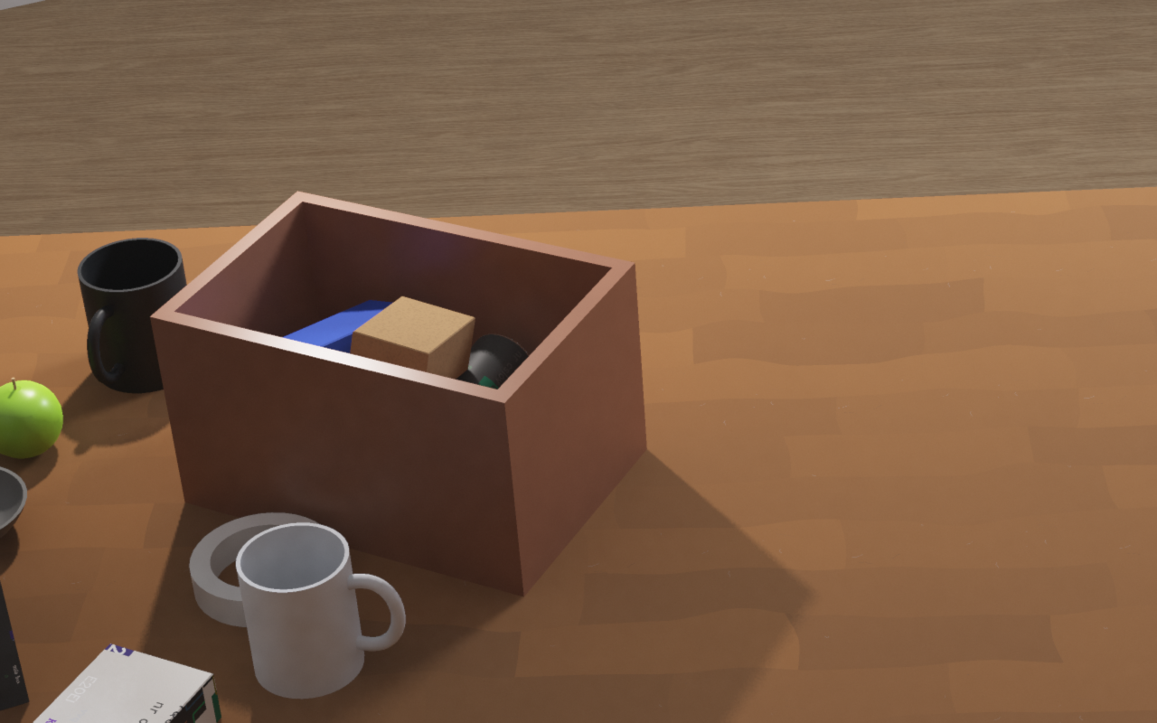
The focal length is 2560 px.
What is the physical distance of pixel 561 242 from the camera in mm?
2274

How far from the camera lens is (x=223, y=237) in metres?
2.323

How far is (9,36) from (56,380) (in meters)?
2.905

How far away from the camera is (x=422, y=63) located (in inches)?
184.34

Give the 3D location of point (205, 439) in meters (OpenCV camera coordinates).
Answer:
(-0.281, 0.059, 1.932)

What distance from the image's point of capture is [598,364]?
6.192 ft

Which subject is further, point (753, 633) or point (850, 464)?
point (850, 464)

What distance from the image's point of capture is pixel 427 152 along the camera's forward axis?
4.396 metres

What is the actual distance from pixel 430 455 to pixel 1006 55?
292.7 cm

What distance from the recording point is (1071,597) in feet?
5.947

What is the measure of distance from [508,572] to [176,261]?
45.5cm

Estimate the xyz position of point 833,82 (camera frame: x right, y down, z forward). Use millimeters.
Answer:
(449, -491, 4511)

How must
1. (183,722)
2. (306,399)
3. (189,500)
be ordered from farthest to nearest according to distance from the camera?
(189,500) > (306,399) > (183,722)

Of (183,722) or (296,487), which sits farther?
(296,487)

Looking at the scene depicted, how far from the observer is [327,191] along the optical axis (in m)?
4.305

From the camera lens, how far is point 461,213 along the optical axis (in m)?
4.210

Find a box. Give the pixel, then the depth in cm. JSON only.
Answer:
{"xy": [417, 338], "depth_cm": 186.1}

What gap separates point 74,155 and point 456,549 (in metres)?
2.771
